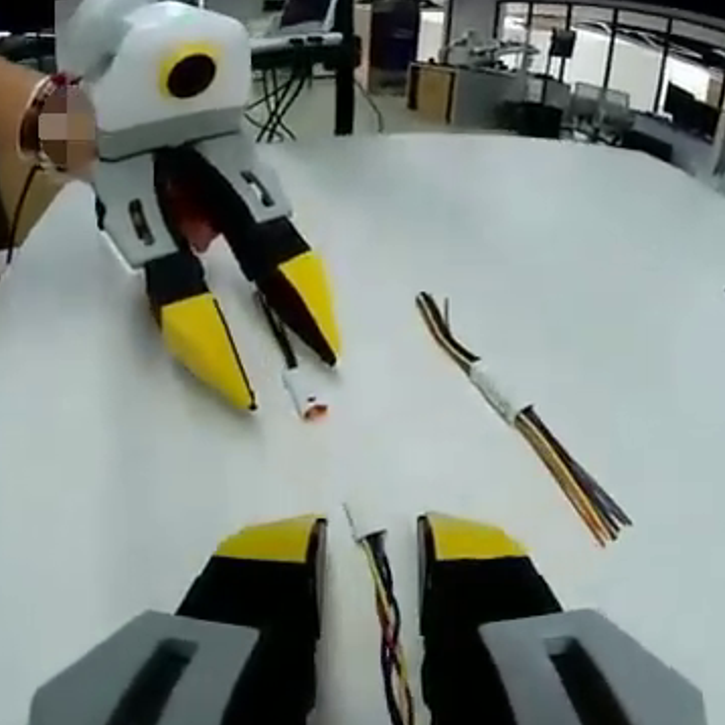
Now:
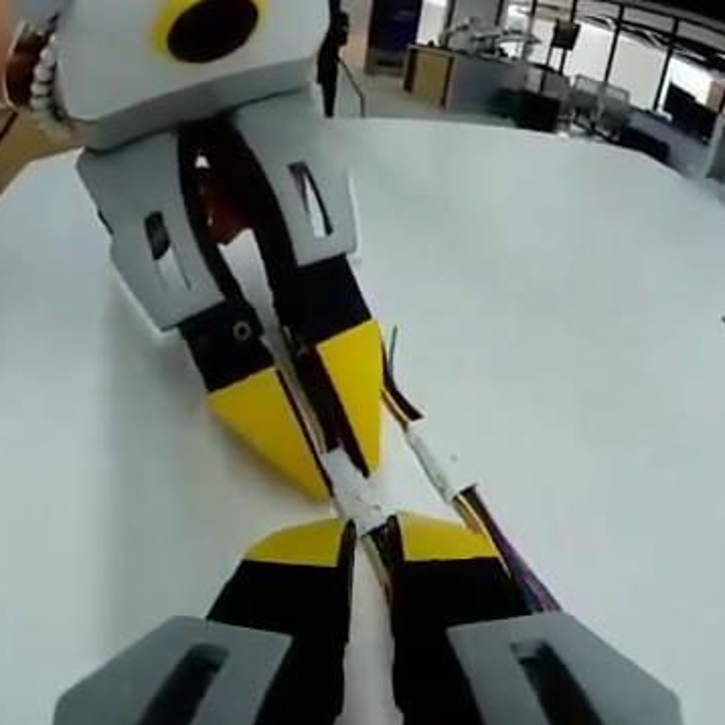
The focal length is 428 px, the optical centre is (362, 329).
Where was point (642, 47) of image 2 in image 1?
[639, 49]
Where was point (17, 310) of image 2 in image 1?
[89, 301]
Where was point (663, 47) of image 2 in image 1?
[659, 47]
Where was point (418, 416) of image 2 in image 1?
[475, 359]
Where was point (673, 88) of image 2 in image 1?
[672, 87]
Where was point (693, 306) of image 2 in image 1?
[695, 280]
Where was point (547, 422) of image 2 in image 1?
[575, 366]
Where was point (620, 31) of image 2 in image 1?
[616, 35]
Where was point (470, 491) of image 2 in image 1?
[521, 412]
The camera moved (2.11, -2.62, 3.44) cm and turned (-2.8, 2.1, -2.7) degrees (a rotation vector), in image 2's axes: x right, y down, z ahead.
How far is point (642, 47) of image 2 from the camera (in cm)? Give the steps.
In image 1: (639, 49)
Lens distortion: too large to triangulate
Depth by eye ≈ 374.2 cm
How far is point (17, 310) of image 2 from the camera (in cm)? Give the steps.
In image 1: (89, 301)
Lens distortion: too large to triangulate
Depth by eye ≈ 18.9 cm
